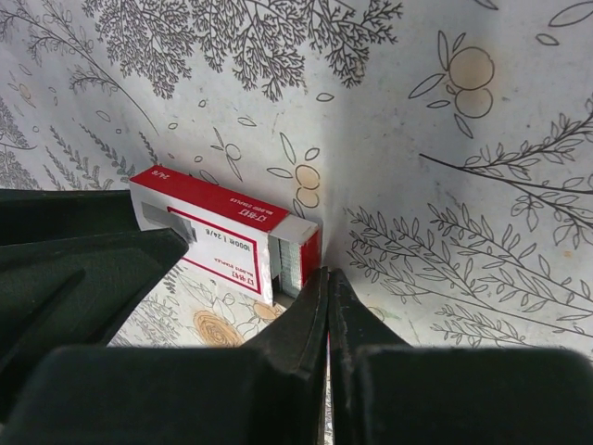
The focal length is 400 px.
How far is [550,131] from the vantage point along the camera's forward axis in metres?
0.086

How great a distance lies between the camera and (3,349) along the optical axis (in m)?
0.134

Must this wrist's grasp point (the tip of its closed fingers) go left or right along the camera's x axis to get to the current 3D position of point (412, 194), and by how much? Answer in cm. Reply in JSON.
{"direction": "right", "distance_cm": 2.2}

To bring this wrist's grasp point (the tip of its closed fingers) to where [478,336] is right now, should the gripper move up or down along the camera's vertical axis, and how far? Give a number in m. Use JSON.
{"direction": "down", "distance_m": 0.018}

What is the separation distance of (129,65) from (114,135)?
0.040m

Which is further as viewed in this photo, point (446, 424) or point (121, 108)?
point (121, 108)

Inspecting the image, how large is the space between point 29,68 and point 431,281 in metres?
0.202

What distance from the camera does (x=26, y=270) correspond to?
12.9 centimetres

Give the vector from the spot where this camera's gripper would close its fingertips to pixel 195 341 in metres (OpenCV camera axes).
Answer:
(-0.075, 0.054, 0.106)

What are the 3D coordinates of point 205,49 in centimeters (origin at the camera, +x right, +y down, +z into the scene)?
(-2.9, -5.5, 13.1)

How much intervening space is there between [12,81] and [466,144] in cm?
21.9

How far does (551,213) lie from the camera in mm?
95

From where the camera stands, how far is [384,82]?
0.103 m

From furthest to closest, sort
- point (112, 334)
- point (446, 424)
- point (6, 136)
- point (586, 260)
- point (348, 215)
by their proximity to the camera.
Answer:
point (6, 136) > point (112, 334) > point (348, 215) > point (586, 260) > point (446, 424)

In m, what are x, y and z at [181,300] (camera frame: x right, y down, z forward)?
(-0.065, 0.045, 0.234)

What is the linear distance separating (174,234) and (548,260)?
0.126 meters

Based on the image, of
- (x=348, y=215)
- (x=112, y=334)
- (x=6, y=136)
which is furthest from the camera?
(x=6, y=136)

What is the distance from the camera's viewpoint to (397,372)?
32 mm

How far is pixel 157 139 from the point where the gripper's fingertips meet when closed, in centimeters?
9.0

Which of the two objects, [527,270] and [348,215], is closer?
[527,270]

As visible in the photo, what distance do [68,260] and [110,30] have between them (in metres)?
0.084

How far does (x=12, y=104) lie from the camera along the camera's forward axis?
0.223m

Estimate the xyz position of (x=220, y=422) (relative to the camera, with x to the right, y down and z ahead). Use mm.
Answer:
(-6, 15, 31)

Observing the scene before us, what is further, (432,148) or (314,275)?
(314,275)

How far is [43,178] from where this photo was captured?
0.250m

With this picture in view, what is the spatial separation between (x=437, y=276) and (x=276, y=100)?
75mm

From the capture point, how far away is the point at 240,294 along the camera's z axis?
196mm
